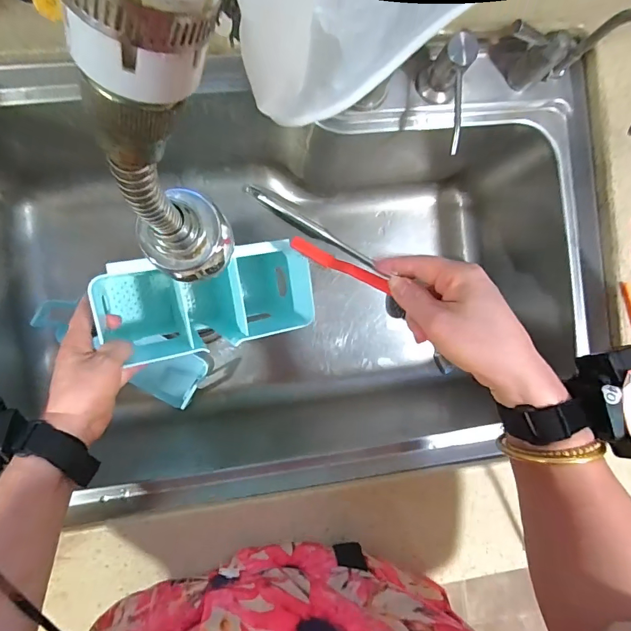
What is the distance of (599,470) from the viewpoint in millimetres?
259

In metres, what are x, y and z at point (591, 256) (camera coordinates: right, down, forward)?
(0.301, -0.064, 0.450)

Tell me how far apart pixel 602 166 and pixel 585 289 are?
13.0cm

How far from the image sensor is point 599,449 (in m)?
0.26

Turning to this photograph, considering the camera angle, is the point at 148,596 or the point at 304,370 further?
the point at 304,370

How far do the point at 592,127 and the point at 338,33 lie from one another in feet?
1.43

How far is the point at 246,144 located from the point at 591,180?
393mm

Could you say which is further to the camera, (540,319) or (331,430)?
(331,430)

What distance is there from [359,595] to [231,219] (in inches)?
20.68

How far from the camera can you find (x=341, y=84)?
0.14 meters

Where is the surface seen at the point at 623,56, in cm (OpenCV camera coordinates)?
(32.1, -27.0, 43.0)

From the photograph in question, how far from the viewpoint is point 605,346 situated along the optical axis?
0.45 meters

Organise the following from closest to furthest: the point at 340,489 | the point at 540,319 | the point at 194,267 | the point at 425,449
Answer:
the point at 194,267 → the point at 340,489 → the point at 425,449 → the point at 540,319

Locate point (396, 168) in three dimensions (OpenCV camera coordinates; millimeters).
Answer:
(107, -195, 547)

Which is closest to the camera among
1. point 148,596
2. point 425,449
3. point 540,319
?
point 148,596

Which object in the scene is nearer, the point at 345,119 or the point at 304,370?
the point at 345,119

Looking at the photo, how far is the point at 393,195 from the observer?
2.053 feet

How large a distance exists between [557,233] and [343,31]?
0.45m

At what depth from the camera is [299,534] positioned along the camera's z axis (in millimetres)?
378

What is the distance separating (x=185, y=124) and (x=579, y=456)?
486 mm

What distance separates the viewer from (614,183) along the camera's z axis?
0.43 meters

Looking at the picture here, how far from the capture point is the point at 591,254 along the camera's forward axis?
44.9 centimetres

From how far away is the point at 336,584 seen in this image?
268 mm
